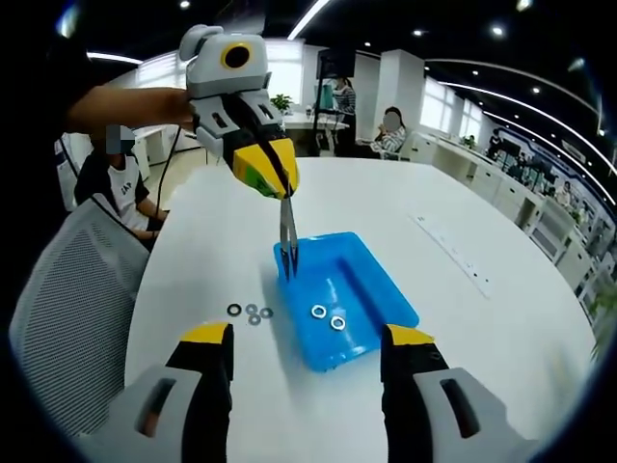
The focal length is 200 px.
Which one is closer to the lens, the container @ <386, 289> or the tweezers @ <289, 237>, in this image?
the tweezers
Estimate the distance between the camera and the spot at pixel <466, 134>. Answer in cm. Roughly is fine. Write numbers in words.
four hundred twenty centimetres
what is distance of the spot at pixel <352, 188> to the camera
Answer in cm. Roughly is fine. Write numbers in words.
fifty-six centimetres
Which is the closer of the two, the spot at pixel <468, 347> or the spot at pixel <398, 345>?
the spot at pixel <398, 345>
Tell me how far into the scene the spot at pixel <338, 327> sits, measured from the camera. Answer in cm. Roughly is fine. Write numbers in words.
twenty-two centimetres
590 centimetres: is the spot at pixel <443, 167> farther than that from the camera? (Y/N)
N
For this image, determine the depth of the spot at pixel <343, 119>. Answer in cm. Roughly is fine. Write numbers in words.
two hundred eight centimetres
